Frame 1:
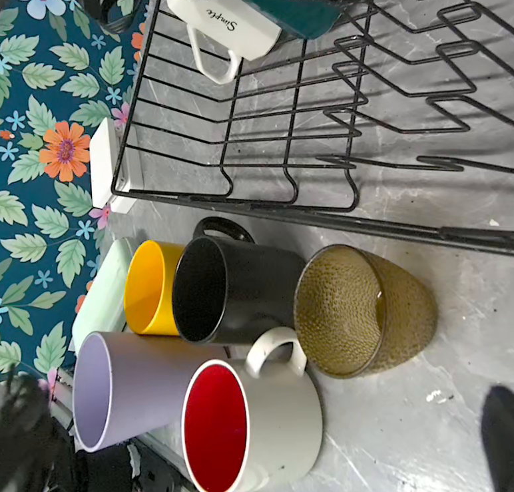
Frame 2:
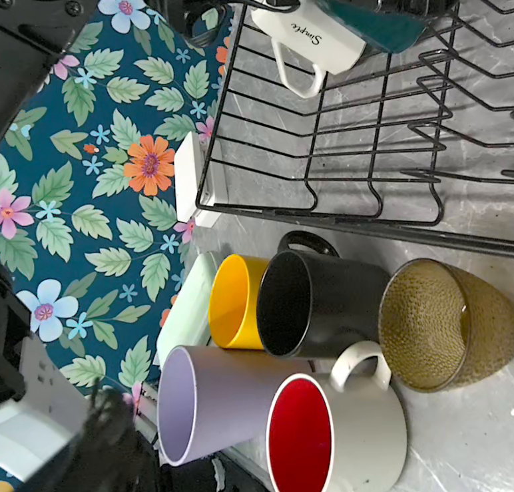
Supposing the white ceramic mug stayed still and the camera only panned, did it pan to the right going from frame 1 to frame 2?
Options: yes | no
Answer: no
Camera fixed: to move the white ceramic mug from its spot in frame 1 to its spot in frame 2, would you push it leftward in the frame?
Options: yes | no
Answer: no
